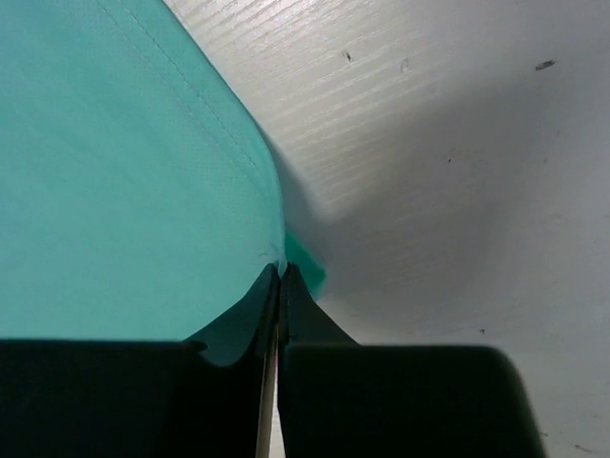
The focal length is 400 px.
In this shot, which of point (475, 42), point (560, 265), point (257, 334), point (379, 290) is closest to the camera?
point (257, 334)

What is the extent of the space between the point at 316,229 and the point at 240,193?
31 millimetres

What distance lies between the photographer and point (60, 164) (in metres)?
0.156

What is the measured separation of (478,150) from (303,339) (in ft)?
0.260

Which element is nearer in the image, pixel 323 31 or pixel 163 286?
pixel 323 31

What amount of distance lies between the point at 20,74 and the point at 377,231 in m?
0.138

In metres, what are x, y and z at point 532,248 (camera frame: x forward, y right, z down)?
(0.131, 0.075, 0.007)

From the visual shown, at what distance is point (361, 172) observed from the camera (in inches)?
5.17

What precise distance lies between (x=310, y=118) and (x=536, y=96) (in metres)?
0.063

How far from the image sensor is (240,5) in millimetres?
112

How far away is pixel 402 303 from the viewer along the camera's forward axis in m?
0.157

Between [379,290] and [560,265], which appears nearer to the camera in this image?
[560,265]

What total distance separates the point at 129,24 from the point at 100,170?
0.058 m

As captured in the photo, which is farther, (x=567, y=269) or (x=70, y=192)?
(x=70, y=192)

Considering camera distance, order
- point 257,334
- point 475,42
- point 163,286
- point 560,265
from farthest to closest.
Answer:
point 163,286, point 560,265, point 475,42, point 257,334

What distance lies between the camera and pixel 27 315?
8.74 inches

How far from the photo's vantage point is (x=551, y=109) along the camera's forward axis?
0.108m

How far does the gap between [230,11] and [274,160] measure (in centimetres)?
4.7

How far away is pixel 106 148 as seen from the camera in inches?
5.75

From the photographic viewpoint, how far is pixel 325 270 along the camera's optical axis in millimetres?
157

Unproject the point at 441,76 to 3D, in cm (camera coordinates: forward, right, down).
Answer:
(11.0, 3.8, -4.2)

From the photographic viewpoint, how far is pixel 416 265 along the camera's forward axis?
146 mm

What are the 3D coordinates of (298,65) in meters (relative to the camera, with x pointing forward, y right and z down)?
(0.117, -0.002, -0.048)
